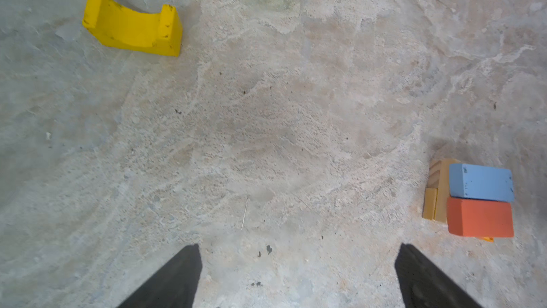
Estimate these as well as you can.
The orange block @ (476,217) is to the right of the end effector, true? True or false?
True

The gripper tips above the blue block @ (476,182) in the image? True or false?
False.

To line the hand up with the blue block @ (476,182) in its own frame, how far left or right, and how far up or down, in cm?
Shift 16.8 cm right and 5.2 cm down.

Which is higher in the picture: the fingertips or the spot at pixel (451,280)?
In the picture, the fingertips appear higher than the spot at pixel (451,280).

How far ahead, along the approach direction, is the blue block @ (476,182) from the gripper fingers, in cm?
About 10.4 cm, forward only.

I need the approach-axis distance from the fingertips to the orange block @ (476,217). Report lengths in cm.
Around 8.6 cm to go.

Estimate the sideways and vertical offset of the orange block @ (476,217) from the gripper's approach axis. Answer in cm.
Move 16.2 cm right and 7.3 cm down.

